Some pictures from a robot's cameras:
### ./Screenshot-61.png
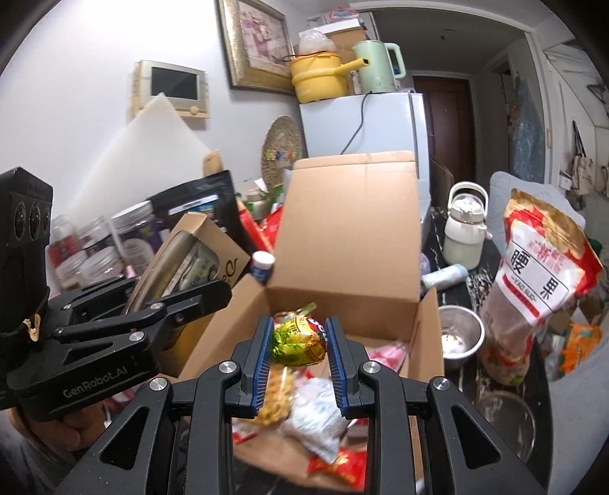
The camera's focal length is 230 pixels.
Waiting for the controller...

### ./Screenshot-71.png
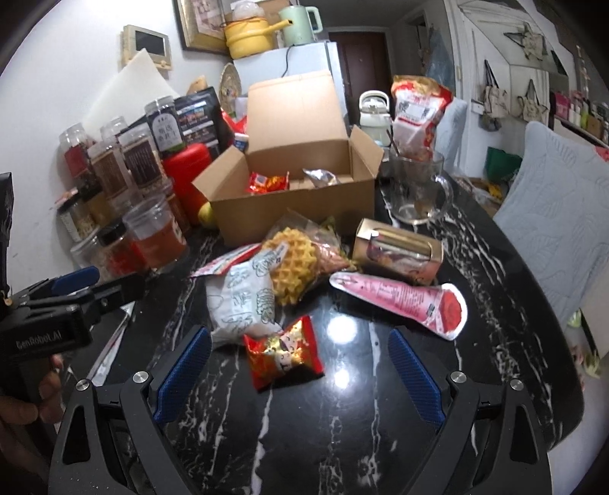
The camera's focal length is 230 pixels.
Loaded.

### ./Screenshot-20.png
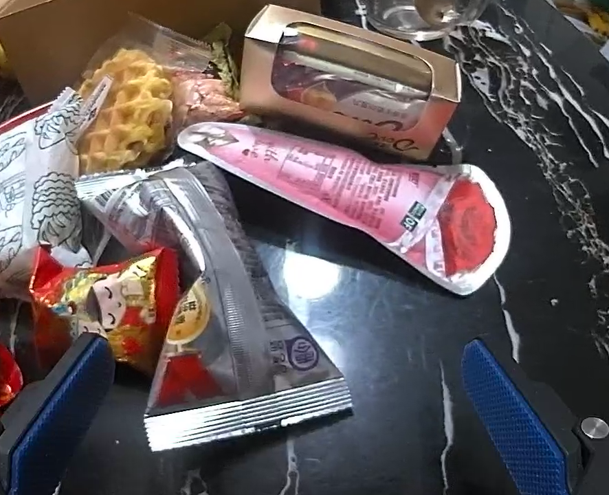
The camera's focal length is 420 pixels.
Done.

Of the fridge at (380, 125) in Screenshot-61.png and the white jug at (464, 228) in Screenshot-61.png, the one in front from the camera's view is the white jug.
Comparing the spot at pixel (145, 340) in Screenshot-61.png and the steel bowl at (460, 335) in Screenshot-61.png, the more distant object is the steel bowl at (460, 335) in Screenshot-61.png.
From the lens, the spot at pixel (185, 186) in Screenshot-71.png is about 38.5 cm away.
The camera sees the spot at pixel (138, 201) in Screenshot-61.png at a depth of 38.3 cm.
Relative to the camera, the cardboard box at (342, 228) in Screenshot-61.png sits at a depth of 35.0 cm.
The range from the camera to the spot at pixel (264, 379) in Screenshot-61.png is 8.2 cm.
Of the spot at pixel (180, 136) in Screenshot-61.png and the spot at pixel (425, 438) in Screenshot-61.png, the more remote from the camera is the spot at pixel (180, 136) in Screenshot-61.png.
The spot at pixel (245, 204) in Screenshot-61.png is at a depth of 65.1 cm.
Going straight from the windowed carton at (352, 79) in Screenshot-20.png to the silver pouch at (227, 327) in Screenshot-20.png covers 12.3 cm.
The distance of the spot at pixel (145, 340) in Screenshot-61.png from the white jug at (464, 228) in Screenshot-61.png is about 52.1 cm.
